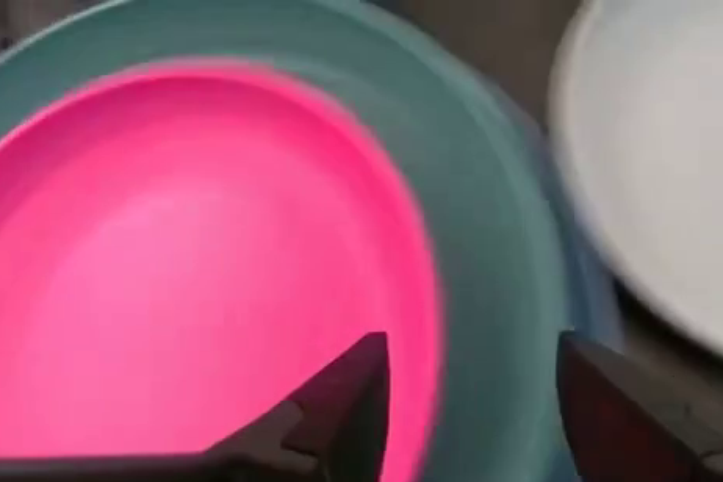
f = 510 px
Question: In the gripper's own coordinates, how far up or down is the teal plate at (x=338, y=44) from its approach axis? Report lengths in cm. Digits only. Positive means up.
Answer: 7.2

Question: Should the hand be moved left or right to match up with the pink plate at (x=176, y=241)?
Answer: left

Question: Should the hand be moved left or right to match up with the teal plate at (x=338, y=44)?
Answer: left

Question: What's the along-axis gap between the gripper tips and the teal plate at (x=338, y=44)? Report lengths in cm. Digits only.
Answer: 10.8

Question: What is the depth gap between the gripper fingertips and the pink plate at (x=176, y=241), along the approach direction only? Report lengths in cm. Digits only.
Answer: 7.9

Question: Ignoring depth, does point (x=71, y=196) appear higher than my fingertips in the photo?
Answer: yes

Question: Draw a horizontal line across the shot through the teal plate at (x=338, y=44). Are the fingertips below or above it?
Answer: below

